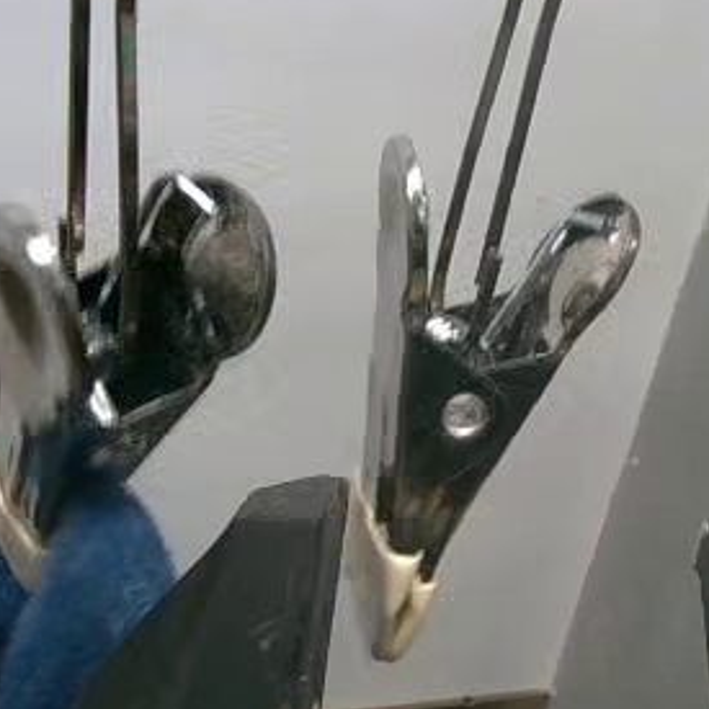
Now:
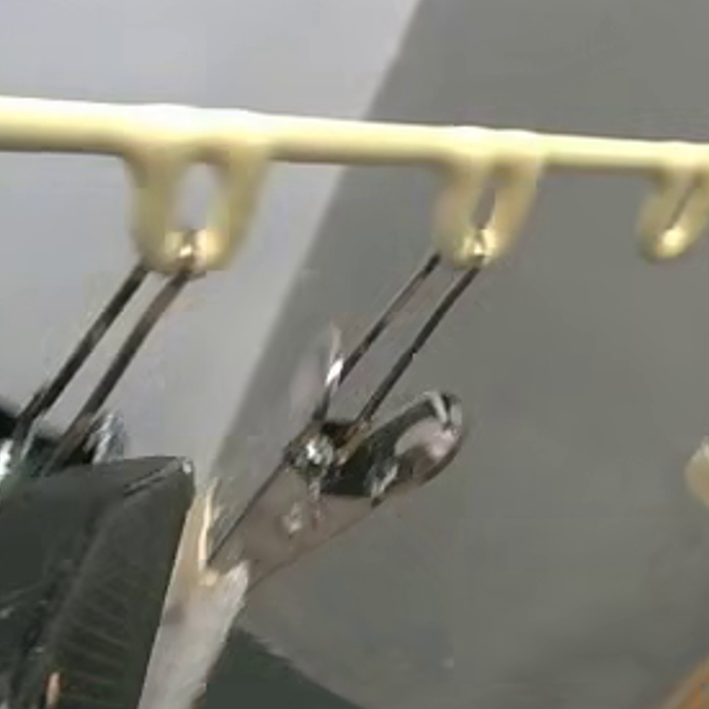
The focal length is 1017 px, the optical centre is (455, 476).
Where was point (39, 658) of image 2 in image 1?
on the gripper
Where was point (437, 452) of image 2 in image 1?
moved
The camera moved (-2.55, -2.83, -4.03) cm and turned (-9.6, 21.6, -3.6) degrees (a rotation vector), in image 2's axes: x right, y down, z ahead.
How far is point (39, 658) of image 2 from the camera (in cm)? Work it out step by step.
Same point in image 1: it moves with the camera, so can't triangulate
Depth ≈ 6.6 cm
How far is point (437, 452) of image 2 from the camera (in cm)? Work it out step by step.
Same point in image 1: it moved, so can't triangulate
Depth ≈ 28.1 cm
